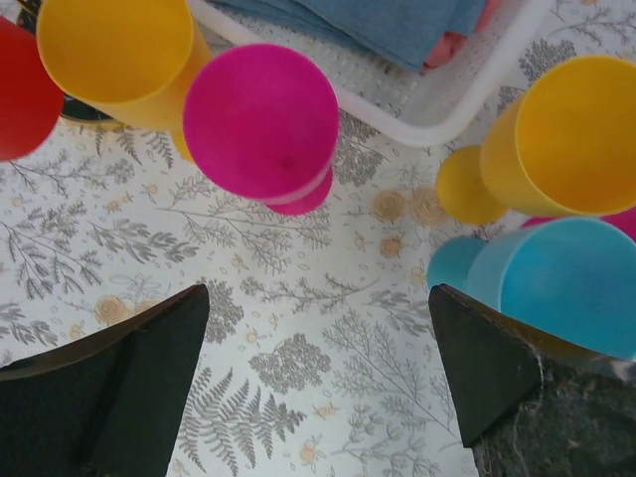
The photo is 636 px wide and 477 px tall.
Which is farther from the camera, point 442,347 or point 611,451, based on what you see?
point 442,347

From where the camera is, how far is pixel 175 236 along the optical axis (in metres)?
0.371

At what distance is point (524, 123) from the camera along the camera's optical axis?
26.2cm

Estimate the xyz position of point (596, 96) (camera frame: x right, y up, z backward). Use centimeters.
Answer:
(15.4, 8.2, -21.6)

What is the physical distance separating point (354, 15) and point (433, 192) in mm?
167

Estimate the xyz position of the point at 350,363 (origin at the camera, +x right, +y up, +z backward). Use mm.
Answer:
(27, -113, -364)

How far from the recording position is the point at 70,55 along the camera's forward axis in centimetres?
22.3

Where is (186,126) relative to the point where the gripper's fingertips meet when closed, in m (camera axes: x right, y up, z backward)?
(-0.071, 0.080, -0.056)

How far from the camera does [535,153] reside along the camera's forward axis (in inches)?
10.95

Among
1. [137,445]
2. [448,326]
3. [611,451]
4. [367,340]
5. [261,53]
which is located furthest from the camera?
[367,340]

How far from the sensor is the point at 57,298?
1.222ft

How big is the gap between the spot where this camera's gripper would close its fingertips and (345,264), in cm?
21.8

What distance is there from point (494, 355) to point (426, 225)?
0.279 m

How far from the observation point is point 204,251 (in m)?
0.370

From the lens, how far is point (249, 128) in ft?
0.842

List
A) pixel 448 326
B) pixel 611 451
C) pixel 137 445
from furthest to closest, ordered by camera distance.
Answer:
pixel 448 326 → pixel 137 445 → pixel 611 451

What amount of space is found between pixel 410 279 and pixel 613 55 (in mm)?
287

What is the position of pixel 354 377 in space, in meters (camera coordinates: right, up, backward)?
(0.031, -0.126, -0.364)

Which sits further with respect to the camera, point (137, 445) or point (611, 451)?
point (137, 445)

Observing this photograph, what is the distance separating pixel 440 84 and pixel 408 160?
0.070 metres

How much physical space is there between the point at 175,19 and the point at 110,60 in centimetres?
5.3

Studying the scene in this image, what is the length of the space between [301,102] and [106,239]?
0.251m

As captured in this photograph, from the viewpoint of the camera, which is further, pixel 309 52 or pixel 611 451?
pixel 309 52

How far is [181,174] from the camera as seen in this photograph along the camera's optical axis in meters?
0.372

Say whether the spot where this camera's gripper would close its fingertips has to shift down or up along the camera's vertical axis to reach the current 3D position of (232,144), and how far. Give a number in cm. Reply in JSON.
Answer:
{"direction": "up", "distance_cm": 8.1}

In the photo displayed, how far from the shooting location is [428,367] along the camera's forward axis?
0.363 metres

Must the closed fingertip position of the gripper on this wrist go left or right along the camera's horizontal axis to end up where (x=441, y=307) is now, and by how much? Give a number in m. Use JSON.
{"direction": "right", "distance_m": 0.043}
